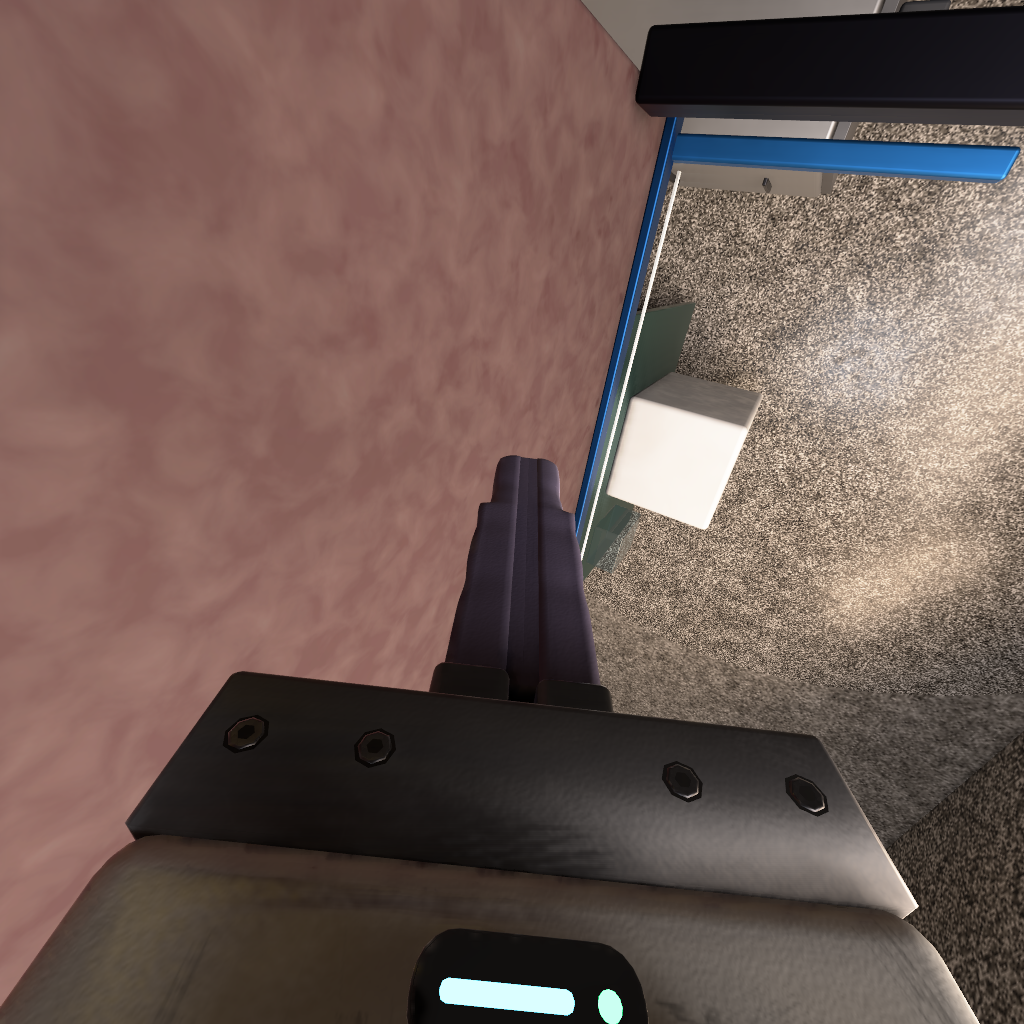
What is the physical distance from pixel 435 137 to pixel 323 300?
0.161 meters

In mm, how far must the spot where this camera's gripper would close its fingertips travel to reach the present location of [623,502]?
2030

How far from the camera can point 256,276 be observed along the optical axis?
275 mm

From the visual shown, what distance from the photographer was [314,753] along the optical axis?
53mm

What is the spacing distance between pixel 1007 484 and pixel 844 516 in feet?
1.645

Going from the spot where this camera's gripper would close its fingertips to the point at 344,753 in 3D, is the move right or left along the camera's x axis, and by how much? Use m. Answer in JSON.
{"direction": "left", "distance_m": 0.025}

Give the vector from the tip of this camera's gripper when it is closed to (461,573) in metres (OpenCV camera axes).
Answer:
(-0.079, 0.103, 0.502)

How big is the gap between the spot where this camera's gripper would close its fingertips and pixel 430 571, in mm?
444

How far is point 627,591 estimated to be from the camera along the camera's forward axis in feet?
8.953

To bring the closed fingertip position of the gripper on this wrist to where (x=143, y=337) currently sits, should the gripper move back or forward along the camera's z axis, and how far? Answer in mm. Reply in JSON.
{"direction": "forward", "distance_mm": 70}

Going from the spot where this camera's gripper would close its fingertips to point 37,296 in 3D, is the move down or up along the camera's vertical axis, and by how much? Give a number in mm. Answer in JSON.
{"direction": "up", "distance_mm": 82}

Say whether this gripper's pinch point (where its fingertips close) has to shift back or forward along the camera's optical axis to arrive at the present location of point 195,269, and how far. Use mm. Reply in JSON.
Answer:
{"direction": "forward", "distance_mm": 79}

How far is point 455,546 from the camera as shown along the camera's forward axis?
623 millimetres

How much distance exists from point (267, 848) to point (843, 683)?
2919 millimetres

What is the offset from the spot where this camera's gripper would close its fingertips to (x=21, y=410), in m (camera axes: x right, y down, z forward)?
(-0.229, -0.034, 0.041)

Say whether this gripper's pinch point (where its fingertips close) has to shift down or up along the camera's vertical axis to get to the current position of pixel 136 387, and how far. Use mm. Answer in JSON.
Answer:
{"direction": "up", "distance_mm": 54}

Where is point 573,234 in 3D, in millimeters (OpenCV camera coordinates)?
(80, -360, 592)

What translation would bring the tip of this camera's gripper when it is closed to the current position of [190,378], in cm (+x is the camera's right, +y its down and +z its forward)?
(-19.1, -6.5, 9.6)

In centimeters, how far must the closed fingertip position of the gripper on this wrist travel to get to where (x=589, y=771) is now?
12.1

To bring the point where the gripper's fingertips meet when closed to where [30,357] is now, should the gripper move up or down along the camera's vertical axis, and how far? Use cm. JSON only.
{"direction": "up", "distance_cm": 5.7}
